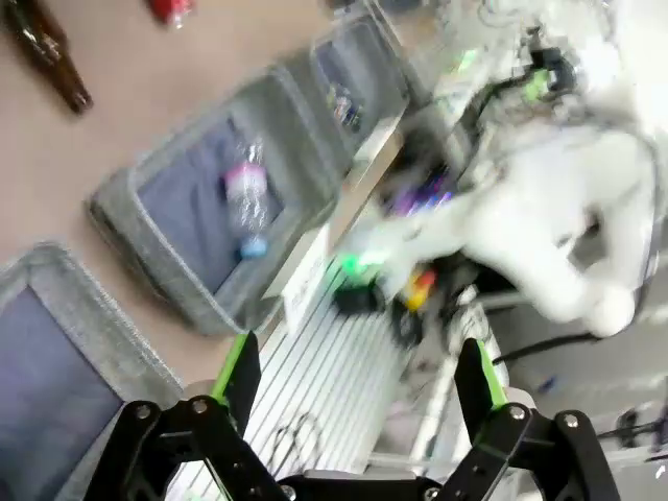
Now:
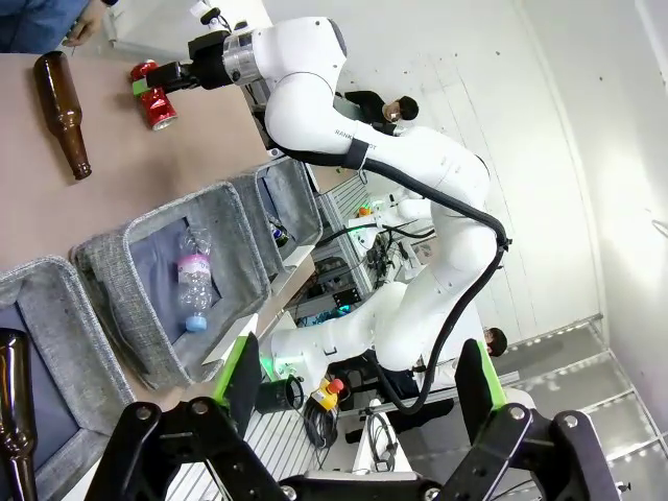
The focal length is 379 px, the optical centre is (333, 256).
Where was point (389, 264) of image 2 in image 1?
[483, 133]
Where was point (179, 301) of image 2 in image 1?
[230, 224]
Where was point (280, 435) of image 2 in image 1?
[363, 342]
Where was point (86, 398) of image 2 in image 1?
[124, 370]
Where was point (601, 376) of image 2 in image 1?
out of view
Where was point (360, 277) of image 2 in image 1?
[451, 150]
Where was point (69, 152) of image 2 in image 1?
[62, 88]
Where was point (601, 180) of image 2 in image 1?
out of view
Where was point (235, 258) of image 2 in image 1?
[296, 159]
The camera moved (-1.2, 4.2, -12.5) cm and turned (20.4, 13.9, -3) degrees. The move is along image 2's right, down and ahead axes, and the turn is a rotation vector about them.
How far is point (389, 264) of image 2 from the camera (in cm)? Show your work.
Match in image 1: (483, 133)
Lens distortion: too large to triangulate
Estimated depth ≈ 255.3 cm
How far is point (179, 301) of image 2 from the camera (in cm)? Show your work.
Match in image 1: (230, 224)
Lens distortion: too large to triangulate
Estimated depth ≈ 55.9 cm
